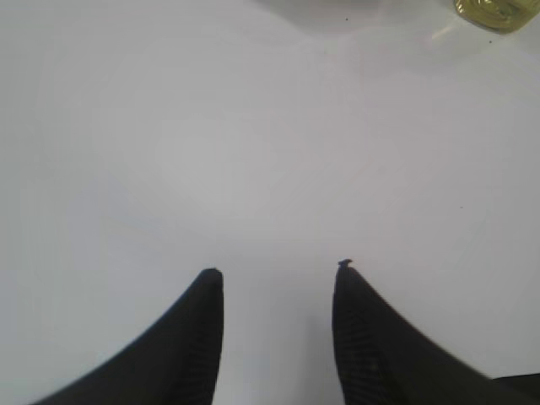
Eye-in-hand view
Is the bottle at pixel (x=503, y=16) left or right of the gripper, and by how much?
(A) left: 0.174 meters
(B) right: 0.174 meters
B
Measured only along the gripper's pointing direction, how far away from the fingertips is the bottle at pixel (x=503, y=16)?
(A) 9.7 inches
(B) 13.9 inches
A
